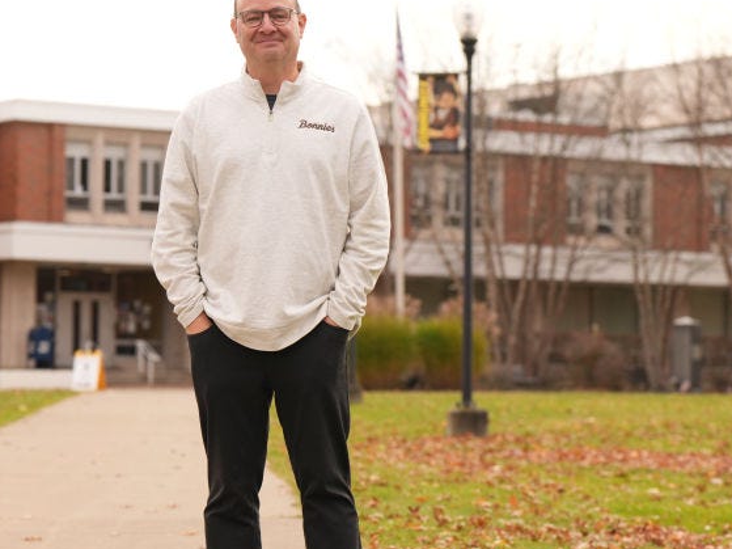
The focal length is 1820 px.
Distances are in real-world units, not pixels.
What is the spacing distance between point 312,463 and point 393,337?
35440 mm

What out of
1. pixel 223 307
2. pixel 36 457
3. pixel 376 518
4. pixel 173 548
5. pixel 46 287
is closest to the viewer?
pixel 223 307

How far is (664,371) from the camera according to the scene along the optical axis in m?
55.3

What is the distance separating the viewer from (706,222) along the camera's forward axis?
6264cm

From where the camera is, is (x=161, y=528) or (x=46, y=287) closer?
(x=161, y=528)

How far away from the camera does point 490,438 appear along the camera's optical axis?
2254cm

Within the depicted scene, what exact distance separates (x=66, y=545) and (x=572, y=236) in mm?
50751

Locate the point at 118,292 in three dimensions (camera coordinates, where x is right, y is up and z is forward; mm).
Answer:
(-7726, -573, 56783)

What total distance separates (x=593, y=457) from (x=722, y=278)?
44771mm

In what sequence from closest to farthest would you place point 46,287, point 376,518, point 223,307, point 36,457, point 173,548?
point 223,307 < point 173,548 < point 376,518 < point 36,457 < point 46,287

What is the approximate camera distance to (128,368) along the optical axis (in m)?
56.2

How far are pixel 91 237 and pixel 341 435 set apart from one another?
4768 centimetres

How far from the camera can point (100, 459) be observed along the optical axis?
57.6 ft

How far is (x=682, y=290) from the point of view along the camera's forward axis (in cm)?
6092

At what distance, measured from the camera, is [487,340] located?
46127 mm

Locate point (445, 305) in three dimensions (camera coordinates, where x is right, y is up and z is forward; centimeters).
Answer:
(196, -77, 4478)

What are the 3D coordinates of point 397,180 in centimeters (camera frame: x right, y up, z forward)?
(68, 205, 3973)

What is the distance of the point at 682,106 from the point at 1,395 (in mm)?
26431

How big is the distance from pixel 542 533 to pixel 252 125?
5.87m

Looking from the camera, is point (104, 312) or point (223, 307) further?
point (104, 312)

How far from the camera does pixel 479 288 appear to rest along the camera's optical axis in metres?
61.6

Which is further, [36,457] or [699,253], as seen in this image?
[699,253]

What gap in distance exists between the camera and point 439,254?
58002 mm
